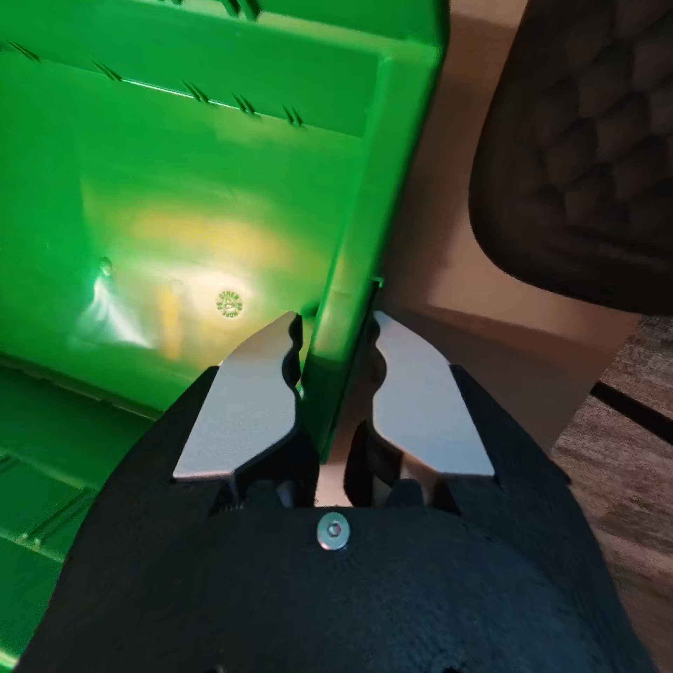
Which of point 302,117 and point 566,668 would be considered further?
point 302,117

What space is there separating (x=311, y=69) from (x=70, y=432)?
8.39 inches

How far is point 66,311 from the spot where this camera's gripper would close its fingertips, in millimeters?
169

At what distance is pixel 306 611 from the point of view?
41mm

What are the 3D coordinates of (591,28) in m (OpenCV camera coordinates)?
(0.084, -0.101, 0.093)

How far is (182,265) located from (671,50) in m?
0.207

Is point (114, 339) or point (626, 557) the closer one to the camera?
point (114, 339)

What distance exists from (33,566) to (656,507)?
57.28 inches

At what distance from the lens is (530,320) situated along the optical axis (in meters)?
0.131

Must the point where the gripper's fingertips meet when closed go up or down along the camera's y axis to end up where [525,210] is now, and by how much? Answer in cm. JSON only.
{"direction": "up", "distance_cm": 3.9}

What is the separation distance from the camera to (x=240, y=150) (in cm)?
13.3

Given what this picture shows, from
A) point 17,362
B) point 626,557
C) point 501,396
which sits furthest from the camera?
point 626,557

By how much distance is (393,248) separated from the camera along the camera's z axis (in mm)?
134

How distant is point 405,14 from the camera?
6.8 cm

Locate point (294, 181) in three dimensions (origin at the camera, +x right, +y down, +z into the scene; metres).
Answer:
(-0.019, -0.072, 0.131)

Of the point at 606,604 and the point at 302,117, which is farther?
the point at 302,117

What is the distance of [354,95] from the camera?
0.320 ft

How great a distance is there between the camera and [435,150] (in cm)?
12.2

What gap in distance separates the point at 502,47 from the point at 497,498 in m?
0.158

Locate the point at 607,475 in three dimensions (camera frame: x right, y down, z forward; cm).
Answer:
(86.0, 44.0, 89.6)

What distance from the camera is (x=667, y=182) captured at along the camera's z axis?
9.8cm

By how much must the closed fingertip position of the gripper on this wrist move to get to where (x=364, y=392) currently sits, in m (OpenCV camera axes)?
(0.016, 0.040, 0.012)

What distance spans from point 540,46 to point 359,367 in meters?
0.141

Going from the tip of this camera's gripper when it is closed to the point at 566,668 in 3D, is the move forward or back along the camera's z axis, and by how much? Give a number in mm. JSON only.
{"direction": "back", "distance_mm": 107}

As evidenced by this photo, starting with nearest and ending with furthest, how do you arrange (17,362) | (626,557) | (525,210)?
(525,210) < (17,362) < (626,557)

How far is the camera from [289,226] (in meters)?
0.137

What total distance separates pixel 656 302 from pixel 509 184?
2.96 inches
